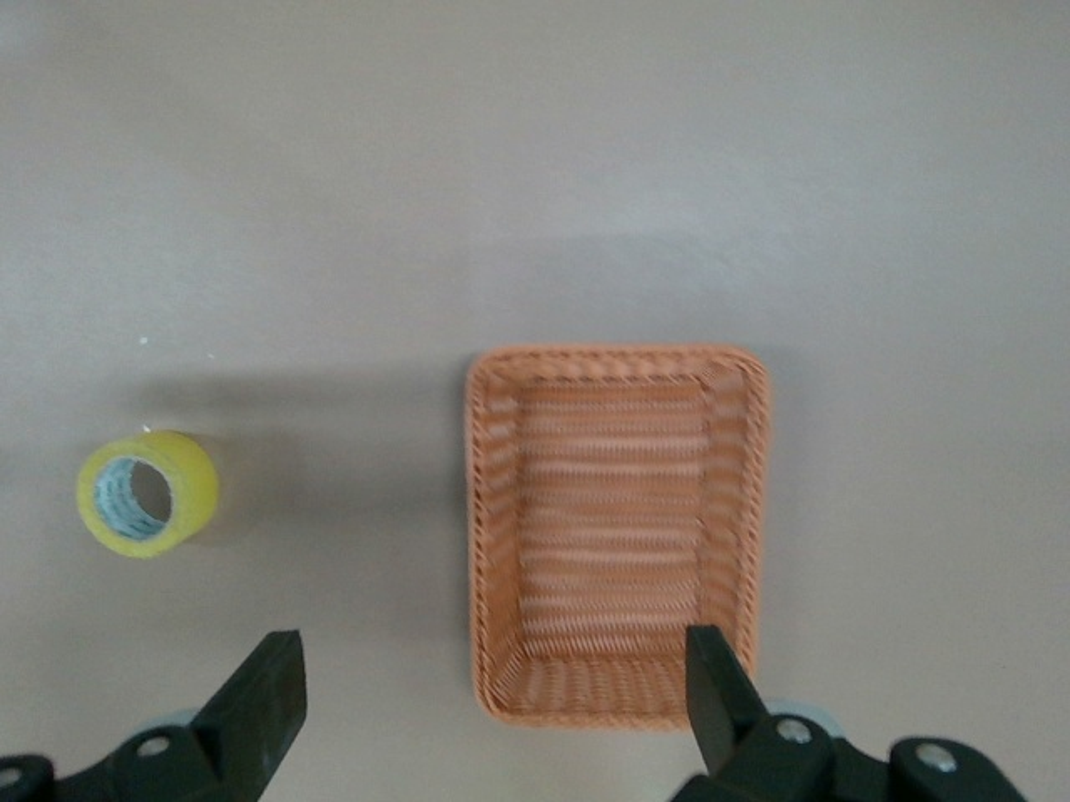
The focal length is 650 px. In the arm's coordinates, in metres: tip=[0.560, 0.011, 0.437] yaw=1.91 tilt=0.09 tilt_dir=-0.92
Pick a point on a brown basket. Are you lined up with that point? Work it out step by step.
Brown basket: at (617, 532)
Spot straight below the gripper: (561, 402)
Error right in the image ≈ 0.051 m
Error up in the image ≈ -0.121 m
Image right, in the arm's axes = (cos(yaw), sin(yaw)) = (cos(1.91), sin(1.91)) = (-0.333, 0.943)
Image up, in the arm's axes = (-sin(yaw), cos(yaw)) = (-0.943, -0.333)
Move = error right * image right + error up * image up = 0.051 * (-0.333, 0.943) + (-0.121) * (-0.943, -0.333) = (0.097, 0.088) m
Goal = tip + move = (0.560, 0.011) + (0.097, 0.088) = (0.657, 0.099) m
Length of the move = sqrt(0.097^2 + 0.088^2) = 0.131 m
Lined up (within 0.02 m)? 0.131 >= 0.02, so no
